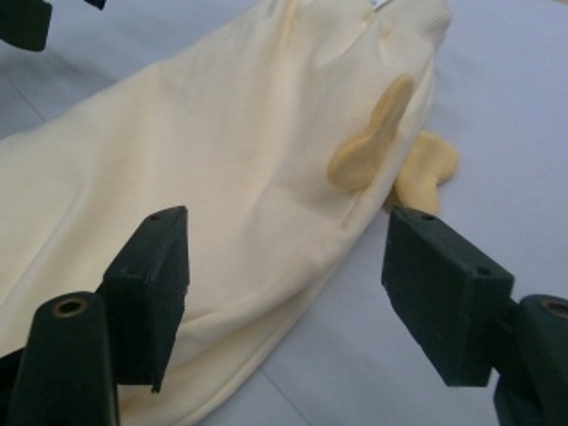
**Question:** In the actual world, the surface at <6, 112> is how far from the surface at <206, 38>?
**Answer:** ~14.5 cm

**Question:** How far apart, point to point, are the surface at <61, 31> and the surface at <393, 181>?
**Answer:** ~28.7 cm

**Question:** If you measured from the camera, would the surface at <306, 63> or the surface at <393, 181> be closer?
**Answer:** the surface at <393, 181>

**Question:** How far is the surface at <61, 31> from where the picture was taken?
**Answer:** ~29.2 cm

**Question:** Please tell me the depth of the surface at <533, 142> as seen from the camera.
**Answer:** ~20.8 cm

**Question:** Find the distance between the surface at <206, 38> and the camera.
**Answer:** ~21.8 cm

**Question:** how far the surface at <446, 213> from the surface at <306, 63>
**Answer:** ~10.0 cm

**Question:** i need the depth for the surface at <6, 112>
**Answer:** ~23.9 cm

